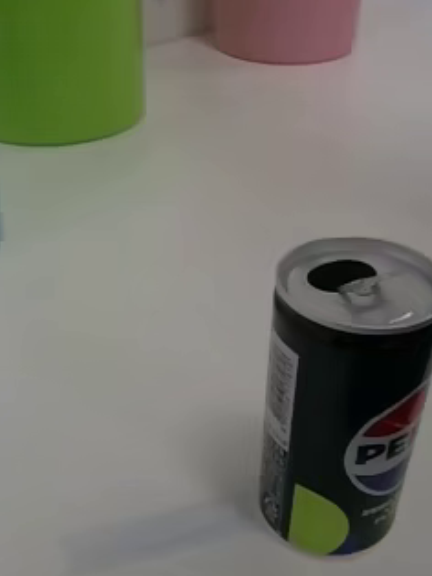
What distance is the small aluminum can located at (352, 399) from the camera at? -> 21.2 cm
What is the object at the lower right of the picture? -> It is an opened black Pepsi can.
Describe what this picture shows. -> An opened drink can stands on a white surface, with the lower parts of a green container and a pink container behind it.
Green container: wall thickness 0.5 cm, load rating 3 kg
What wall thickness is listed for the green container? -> 0.5 cm
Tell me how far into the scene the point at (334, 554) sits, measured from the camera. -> 25.4 cm
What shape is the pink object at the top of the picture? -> Round, like a cylinder
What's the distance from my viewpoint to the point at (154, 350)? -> 35.6 cm
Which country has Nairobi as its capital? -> Nairobi is the capital of Kenya.
